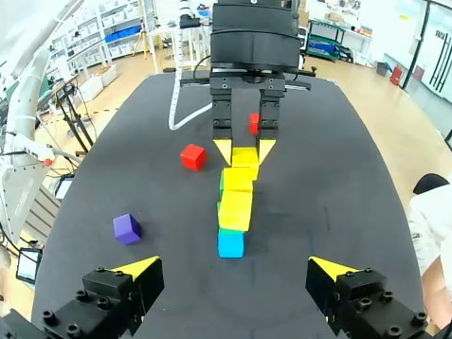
Q: Would the yellow cube at x=234, y=208 go between two walls 20 mm apart?
A: nope
Q: which one closer to camera, the red cube at x=194, y=154 or the purple cube at x=127, y=230?
A: the purple cube
Q: How far is the blue cube at x=230, y=240 from where the picture was taken? (in mm) A rough figure will do.
A: 235 mm
Q: distance the yellow cube at x=234, y=208 and the red cube at x=194, y=154
(in mm) A rough figure will do.
A: 159 mm
Q: What's the spatial distance between the purple cube at x=127, y=230 and the blue cube at x=230, y=240? (in mm) A rough figure will do.
A: 140 mm
